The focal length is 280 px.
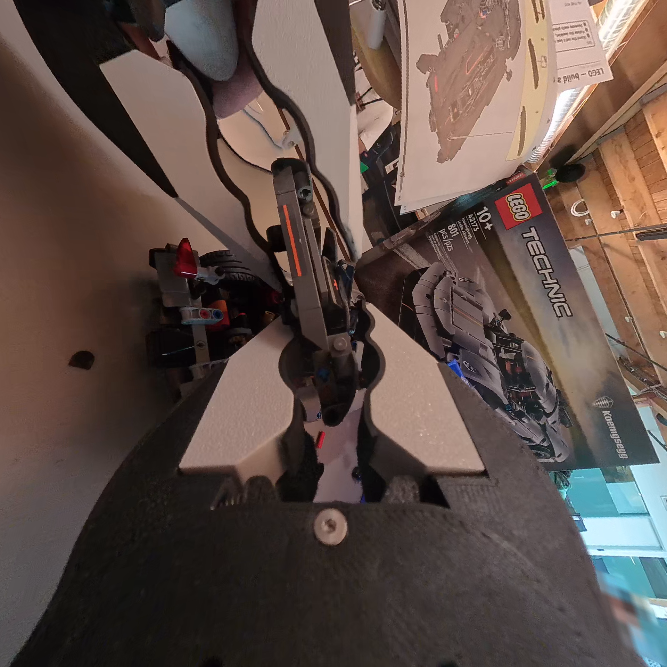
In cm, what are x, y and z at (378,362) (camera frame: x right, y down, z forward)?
(1.6, 1.0, 9.6)

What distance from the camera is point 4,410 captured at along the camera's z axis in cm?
11.1

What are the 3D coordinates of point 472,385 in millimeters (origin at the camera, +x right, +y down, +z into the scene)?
(205, 76, 414)

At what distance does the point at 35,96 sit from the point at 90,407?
0.595ft

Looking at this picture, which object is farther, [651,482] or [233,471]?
[651,482]

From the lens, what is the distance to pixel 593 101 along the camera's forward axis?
104.36 inches

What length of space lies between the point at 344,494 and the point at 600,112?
4.578 metres

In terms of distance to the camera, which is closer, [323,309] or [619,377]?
[323,309]

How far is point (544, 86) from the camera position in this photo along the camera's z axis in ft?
0.969

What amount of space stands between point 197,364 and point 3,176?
12.9 centimetres

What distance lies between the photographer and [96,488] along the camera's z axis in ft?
0.407

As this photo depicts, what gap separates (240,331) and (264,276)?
0.050 metres

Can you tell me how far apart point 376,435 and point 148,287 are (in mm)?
173

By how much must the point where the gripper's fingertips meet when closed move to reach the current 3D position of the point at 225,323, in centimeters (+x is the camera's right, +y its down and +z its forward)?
(-6.6, 0.9, 1.9)

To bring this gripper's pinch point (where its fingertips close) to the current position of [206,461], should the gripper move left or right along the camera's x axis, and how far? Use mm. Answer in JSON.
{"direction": "left", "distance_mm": 29}

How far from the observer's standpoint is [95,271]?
6.07 inches

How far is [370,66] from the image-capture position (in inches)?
9.85

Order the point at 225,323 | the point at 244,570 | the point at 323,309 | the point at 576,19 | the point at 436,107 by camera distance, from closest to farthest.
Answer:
the point at 244,570 → the point at 323,309 → the point at 225,323 → the point at 436,107 → the point at 576,19

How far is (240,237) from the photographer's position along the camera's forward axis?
125 mm

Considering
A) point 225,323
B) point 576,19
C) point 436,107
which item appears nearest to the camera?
point 225,323

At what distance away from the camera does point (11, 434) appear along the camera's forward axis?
0.362 ft

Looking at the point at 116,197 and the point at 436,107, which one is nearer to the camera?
the point at 116,197

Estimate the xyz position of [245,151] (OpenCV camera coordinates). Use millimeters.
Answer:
(-100, -205, 315)

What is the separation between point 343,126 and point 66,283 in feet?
0.503

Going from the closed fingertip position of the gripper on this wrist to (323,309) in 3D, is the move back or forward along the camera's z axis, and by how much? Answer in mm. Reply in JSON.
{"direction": "back", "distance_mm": 45}

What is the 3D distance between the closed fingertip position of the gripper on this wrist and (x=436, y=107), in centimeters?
23.5

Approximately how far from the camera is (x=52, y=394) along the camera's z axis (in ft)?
0.405
